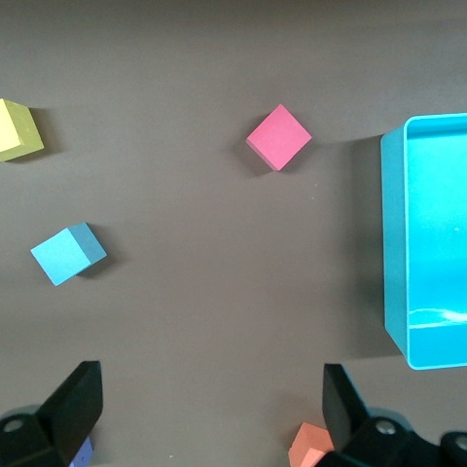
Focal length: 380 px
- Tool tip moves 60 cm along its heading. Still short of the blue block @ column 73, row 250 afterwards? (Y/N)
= N
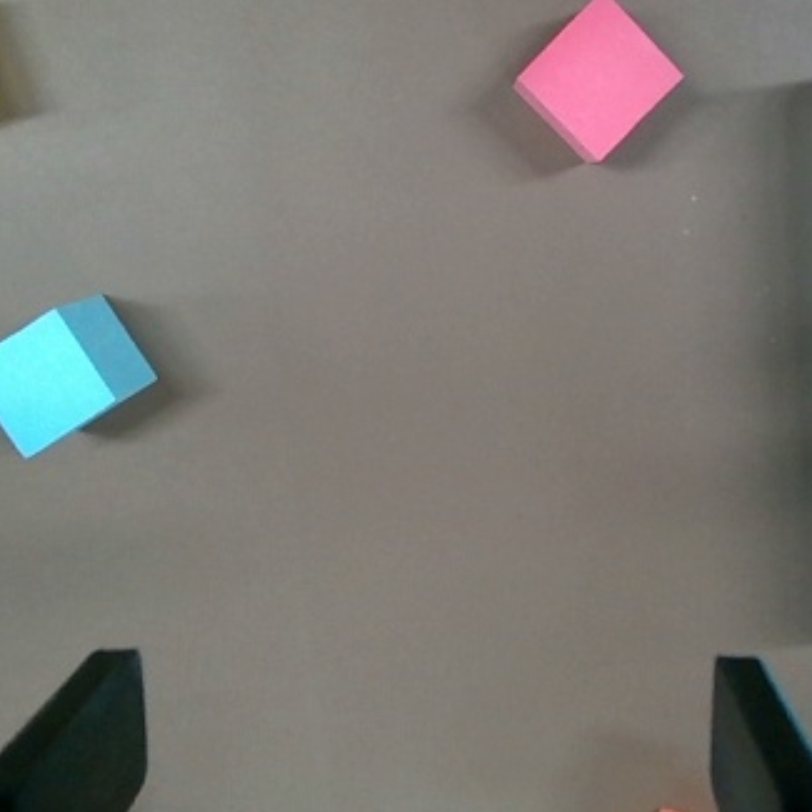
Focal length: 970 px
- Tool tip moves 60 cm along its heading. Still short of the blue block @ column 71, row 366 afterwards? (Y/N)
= N
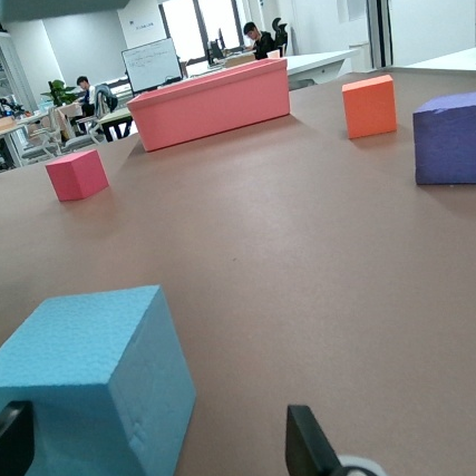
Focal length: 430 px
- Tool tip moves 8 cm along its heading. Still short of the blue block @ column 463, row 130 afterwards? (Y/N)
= Y
